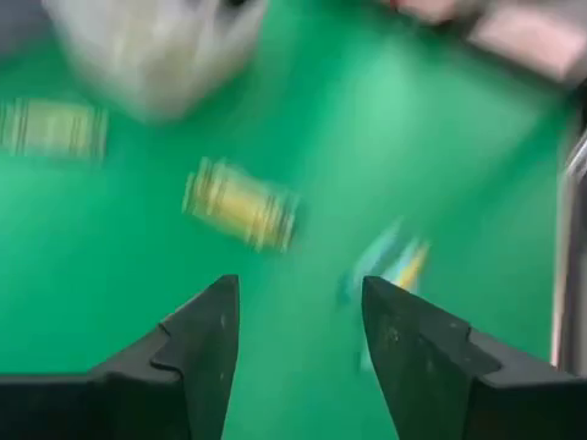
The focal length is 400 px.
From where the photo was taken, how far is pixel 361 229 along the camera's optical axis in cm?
36.6

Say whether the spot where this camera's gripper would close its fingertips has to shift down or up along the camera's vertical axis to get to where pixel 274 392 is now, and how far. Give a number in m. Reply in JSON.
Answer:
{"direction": "down", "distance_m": 0.100}

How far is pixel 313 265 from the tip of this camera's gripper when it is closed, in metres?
0.225

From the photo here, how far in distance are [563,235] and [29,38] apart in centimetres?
58.4

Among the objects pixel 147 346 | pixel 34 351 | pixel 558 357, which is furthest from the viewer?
pixel 558 357

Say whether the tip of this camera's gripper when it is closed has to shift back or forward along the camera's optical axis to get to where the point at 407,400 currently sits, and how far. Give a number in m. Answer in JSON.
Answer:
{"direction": "back", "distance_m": 0.029}

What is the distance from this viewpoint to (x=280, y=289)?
0.315 m

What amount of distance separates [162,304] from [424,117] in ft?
1.183

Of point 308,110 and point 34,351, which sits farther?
point 308,110

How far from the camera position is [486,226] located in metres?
0.406

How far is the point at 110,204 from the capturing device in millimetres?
315

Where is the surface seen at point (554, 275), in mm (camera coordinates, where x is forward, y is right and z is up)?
(397, 251, -54)

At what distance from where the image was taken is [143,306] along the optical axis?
28.0cm

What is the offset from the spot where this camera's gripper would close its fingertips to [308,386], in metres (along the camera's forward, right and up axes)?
(0.171, 0.008, -0.098)

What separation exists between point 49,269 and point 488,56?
59.7 cm

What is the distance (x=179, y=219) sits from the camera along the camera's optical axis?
324 mm

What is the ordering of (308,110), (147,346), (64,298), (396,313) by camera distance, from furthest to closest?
(308,110), (64,298), (396,313), (147,346)

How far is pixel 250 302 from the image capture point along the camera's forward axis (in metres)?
0.302

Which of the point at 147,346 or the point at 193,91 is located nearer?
the point at 147,346

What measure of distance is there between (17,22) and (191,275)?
30.9 cm

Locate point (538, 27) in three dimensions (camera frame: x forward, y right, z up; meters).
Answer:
(0.625, 0.370, 0.292)

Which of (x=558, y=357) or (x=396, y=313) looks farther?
(x=558, y=357)

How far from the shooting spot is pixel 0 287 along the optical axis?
0.261 metres

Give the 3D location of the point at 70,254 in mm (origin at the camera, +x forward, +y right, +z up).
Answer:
(285, -168, -26)

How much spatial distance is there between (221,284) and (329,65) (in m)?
0.438

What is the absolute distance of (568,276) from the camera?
399 mm

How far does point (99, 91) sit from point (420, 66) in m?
0.390
